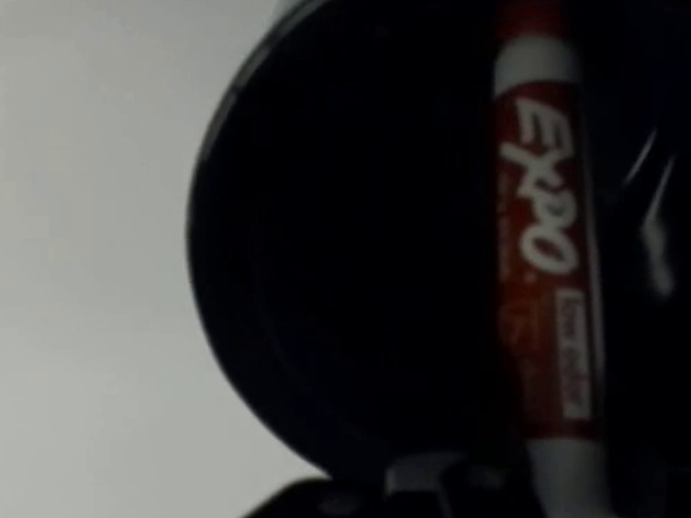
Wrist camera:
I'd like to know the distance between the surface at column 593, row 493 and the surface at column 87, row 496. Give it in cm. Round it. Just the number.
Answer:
19
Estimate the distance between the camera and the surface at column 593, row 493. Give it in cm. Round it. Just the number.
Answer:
15
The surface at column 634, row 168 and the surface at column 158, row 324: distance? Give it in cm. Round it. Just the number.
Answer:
13
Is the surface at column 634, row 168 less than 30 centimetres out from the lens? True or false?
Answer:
true
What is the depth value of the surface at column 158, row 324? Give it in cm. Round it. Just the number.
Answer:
27
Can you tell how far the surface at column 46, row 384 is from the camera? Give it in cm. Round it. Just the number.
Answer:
28
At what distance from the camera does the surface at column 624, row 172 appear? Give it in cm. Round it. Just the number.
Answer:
19
